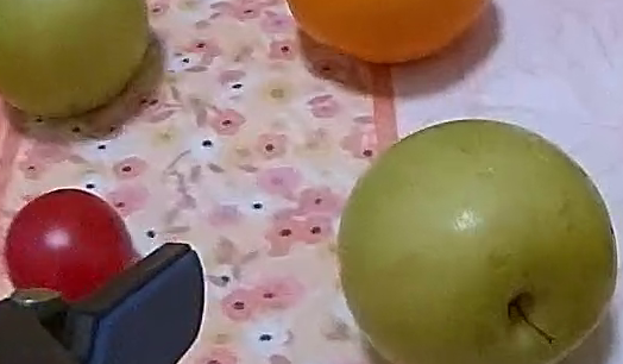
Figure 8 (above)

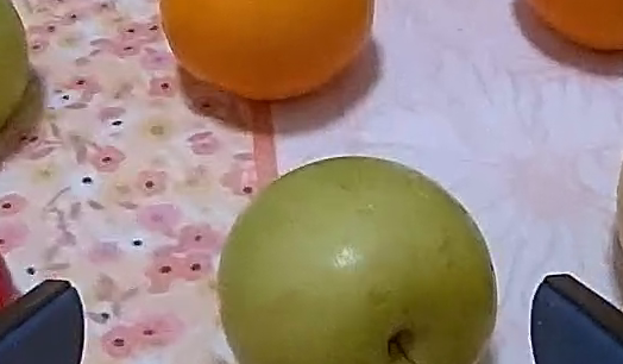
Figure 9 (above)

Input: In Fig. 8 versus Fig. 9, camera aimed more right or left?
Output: left
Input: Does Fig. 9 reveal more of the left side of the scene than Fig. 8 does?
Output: no
